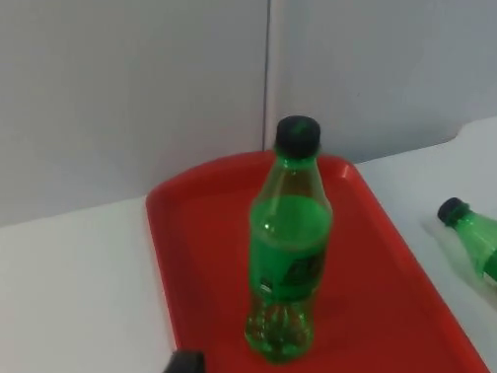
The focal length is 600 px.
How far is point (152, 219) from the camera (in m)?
0.663
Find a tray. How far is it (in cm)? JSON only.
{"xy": [396, 322], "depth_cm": 57.4}
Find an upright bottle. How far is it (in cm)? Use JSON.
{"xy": [288, 258], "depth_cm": 43.8}
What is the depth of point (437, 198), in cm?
70.6
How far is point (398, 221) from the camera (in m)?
0.680
